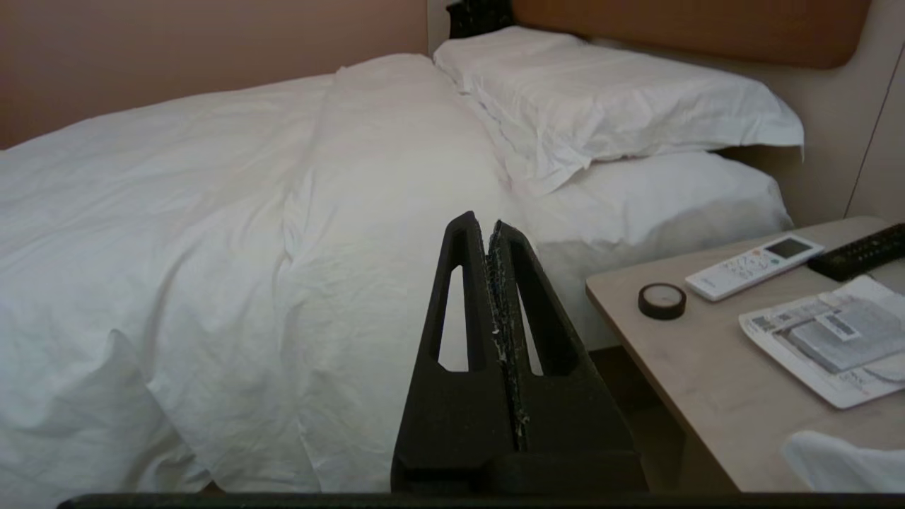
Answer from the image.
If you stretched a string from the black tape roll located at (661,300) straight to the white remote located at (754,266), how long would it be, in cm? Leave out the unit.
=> 14.1
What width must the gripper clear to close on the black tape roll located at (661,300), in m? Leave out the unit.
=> 0.056
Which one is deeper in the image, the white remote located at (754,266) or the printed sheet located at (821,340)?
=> white remote
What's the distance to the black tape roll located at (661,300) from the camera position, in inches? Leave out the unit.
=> 22.7
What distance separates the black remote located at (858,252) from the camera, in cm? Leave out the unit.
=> 59.9
